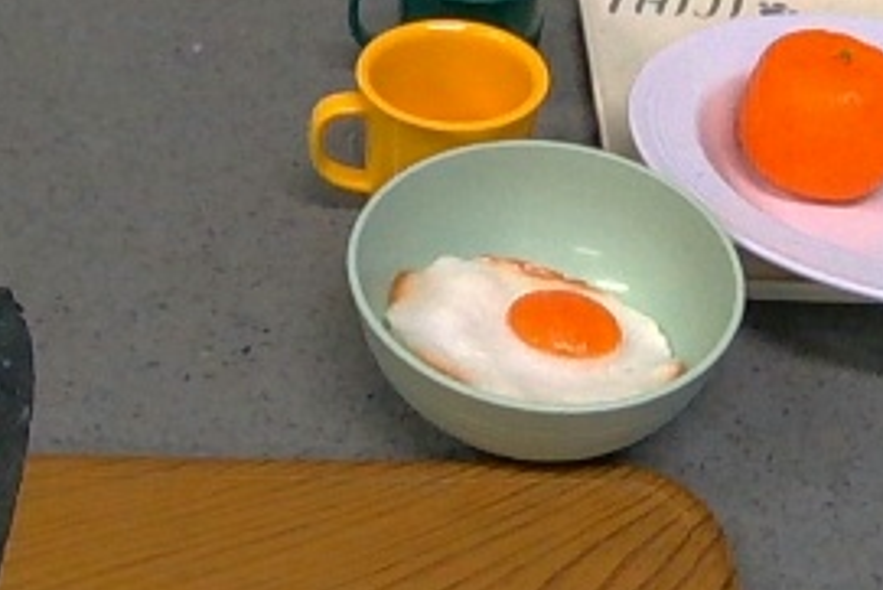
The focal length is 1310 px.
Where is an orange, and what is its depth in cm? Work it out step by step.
Position in the image: (825, 115)
Edge pixels: (801, 197), (854, 40)
Span in the image = √((854 − 801)² + (197 − 40)²) = 166 px
Real span ≈ 7.0 cm
Depth = focal length × real span ÷ span in the image = 1310 × 7.0 ÷ 166 = 55.2 cm
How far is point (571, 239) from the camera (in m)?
0.50
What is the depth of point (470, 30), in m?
0.54
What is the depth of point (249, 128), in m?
0.59
